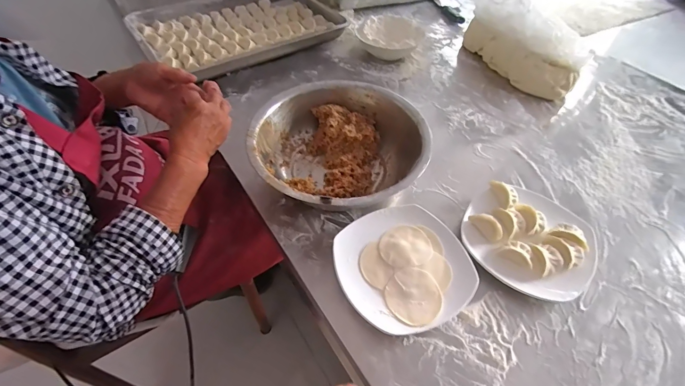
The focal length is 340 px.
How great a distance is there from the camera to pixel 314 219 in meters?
0.529

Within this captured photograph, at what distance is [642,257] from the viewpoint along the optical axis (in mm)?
505

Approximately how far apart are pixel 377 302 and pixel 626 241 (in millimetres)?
412

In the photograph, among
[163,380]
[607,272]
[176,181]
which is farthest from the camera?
[163,380]

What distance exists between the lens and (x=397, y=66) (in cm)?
82.1

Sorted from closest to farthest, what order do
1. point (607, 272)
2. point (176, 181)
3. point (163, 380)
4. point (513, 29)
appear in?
point (176, 181) → point (607, 272) → point (513, 29) → point (163, 380)

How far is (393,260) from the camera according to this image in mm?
472

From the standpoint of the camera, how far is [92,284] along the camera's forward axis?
0.359 m

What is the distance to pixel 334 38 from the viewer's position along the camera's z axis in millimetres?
861

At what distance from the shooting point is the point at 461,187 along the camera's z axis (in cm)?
57.6

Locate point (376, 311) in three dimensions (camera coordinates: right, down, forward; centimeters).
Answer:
(4.3, 14.9, 42.7)

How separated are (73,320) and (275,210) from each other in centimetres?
27.7

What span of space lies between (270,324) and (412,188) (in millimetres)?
702

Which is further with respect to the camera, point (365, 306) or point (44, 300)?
point (365, 306)

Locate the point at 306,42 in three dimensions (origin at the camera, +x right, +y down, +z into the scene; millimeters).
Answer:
(-89, -371, 836)

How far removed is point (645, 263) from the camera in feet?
1.636

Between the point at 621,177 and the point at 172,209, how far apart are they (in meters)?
0.745

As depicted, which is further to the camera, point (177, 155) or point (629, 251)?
point (629, 251)

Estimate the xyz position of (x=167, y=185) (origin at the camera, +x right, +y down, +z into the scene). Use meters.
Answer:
(-0.218, -0.009, 0.420)

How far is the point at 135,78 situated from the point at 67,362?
19.17 inches

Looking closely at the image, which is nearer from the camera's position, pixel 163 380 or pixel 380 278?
pixel 380 278

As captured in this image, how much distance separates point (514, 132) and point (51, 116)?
0.754 meters

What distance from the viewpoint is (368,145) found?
59.7 cm
